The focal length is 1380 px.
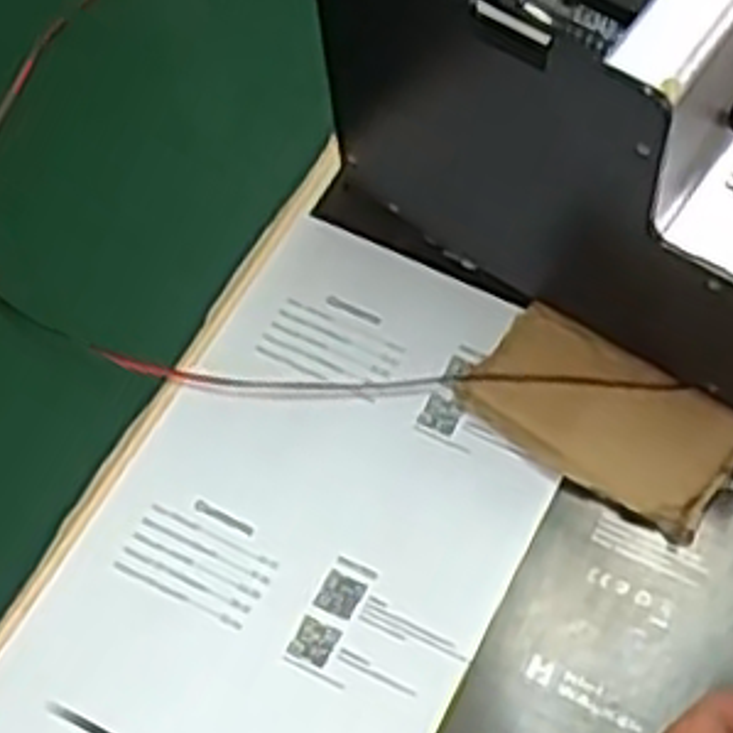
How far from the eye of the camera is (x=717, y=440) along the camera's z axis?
47.1cm

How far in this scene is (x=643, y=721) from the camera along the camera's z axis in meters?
0.439

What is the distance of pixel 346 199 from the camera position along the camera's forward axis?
0.536 meters

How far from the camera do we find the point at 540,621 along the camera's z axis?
0.456 m

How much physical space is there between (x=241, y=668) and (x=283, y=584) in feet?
0.098

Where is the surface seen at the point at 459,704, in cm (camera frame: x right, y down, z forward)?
(3.0, 10.7, 44.6)

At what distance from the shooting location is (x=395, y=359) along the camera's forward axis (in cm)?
50.4

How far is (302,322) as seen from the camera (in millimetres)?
514

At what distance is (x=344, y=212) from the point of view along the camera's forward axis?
537 millimetres

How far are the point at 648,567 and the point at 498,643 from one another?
0.057m

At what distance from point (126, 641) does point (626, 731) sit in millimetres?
162

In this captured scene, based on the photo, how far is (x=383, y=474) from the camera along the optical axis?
0.485 metres

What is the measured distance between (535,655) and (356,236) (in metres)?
0.174

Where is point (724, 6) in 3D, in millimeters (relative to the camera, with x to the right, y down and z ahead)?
(102, -102, 382)

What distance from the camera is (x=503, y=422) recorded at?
48.6cm

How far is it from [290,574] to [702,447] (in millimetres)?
146

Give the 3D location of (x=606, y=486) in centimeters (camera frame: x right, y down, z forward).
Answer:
(8.2, 4.1, 47.3)

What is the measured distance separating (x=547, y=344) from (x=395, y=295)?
0.198ft
